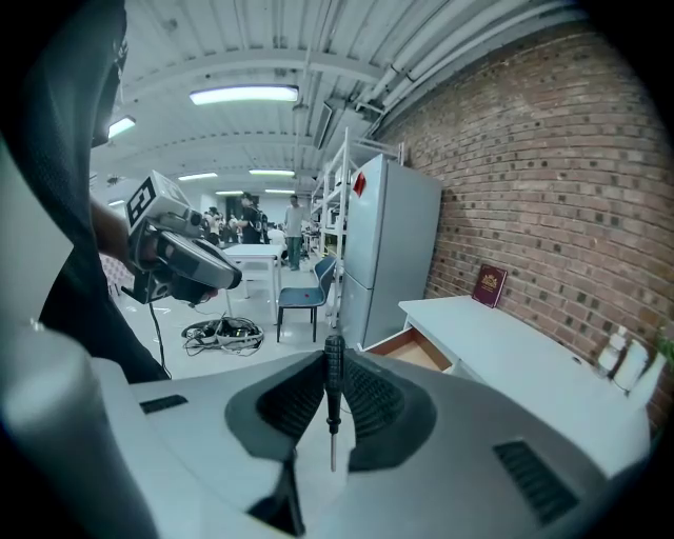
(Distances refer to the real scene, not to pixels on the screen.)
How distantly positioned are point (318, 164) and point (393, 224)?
390.7cm

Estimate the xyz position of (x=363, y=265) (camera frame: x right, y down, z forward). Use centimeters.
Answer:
(19.0, -3.5, 106.6)

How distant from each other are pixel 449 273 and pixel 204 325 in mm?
2105

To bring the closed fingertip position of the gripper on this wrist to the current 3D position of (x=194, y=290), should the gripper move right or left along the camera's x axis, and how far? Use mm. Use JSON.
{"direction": "left", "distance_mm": 184}

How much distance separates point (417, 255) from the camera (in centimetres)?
106.5

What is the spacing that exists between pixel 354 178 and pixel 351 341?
1353mm

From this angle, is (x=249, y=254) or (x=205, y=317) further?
(x=205, y=317)

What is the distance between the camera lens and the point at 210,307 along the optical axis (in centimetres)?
167.0

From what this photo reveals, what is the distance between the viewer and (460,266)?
92.5 cm

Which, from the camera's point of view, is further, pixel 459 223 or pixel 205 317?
pixel 205 317

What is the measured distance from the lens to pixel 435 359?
598 millimetres

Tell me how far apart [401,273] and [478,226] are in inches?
23.52

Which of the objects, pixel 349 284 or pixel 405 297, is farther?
pixel 349 284

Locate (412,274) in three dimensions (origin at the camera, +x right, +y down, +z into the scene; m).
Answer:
(0.563, 0.024, 1.101)

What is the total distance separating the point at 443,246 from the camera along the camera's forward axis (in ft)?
3.48

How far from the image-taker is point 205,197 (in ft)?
12.30

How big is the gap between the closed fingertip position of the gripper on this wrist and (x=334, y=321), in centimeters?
161.9

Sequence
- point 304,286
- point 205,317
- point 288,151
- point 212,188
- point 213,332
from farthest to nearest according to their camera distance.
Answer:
1. point 212,188
2. point 288,151
3. point 304,286
4. point 205,317
5. point 213,332

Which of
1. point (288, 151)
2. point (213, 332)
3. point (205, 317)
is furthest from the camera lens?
point (288, 151)

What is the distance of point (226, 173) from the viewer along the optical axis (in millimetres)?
3522

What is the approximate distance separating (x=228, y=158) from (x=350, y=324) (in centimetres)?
453.8

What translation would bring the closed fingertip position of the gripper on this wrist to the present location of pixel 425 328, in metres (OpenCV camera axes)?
(0.350, 0.167, 0.430)

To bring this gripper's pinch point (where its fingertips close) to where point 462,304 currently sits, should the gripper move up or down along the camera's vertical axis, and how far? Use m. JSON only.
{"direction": "down", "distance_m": 0.133}

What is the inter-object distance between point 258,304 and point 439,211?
7.267ft

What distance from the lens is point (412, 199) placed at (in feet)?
3.06

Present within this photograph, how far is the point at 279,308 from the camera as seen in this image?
125.5 cm

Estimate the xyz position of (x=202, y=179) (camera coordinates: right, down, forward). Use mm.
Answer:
(-3941, -2718, 3489)
